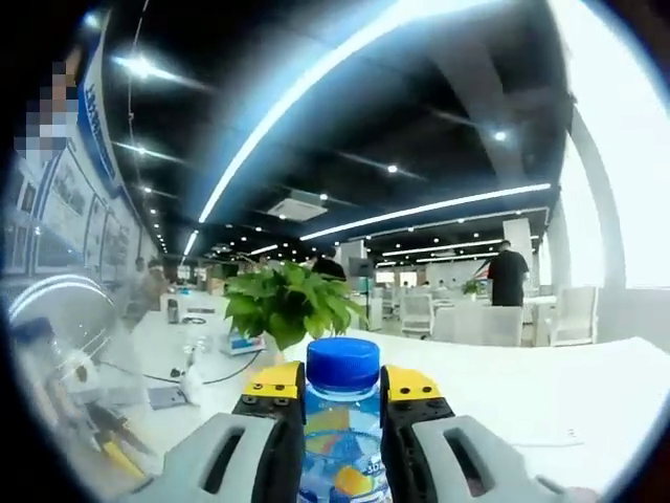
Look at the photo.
Input: between the spot at pixel column 160, row 222 and the spot at pixel column 501, row 136 which is further from camera
Output: spot at pixel column 160, row 222
Input: The spot at pixel column 488, row 190 is how far from the spot at pixel column 501, row 136 (feet)? Leave out the unit.
Output: 4.1
Input: Please report the distance between the lens and the spot at pixel column 269, row 296. I need it in feet. Leave out the unit.
Output: 1.6
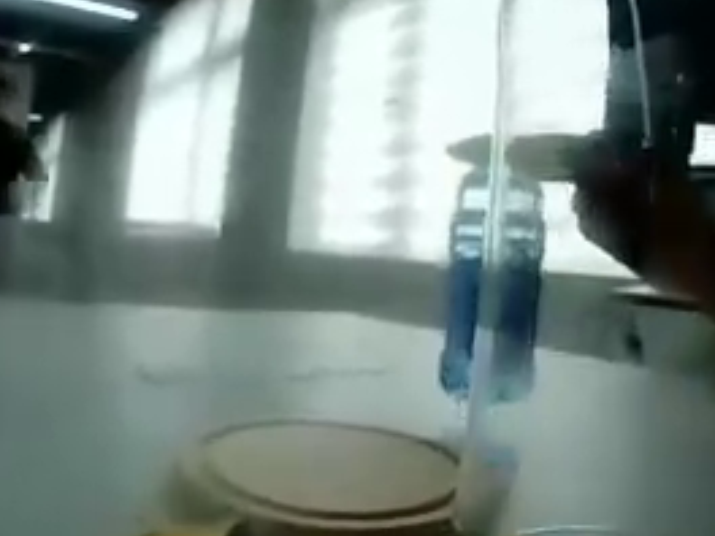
Input: between the spot at pixel column 74, row 529 and the spot at pixel column 434, row 131 which is further from camera
Output: spot at pixel column 434, row 131
Input: The spot at pixel column 434, row 131 is how far from the spot at pixel column 112, row 485 (feet)? Leave out the unit.
Output: 5.6
Input: Please report the distance between the lens and the spot at pixel column 115, row 464. I need it in feet. Leave out the unit.
Output: 1.0
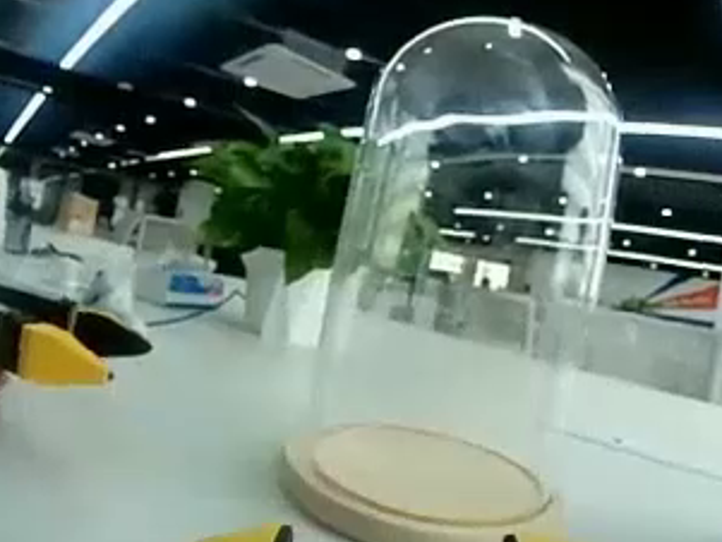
Input: between the spot at pixel column 221, row 332 and the spot at pixel column 34, row 531 which is further from camera
Output: spot at pixel column 221, row 332
Input: The spot at pixel column 13, row 329 is how far from the spot at pixel column 531, row 380 (feet)? Leave out the unit.
Output: 0.8
Input: Please report the distance between the lens and the spot at pixel column 44, row 140. I need it in feet. Leave out the unit.
Output: 15.7
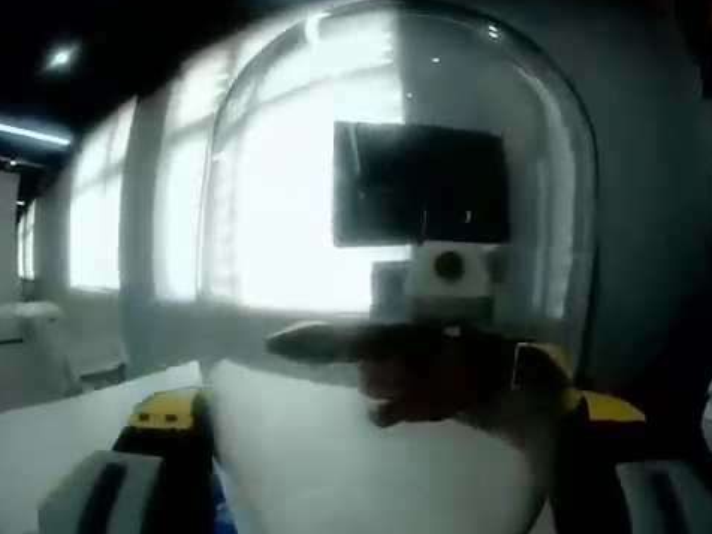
Input: The spot at pixel column 129, row 199 is how far from the spot at pixel column 165, row 169 (feet)? Leave out the unit.
Output: 1.8
Input: Please report the distance between the lens and the spot at pixel column 129, row 199. I need it in feet. Leave out the unit.
Output: 6.7
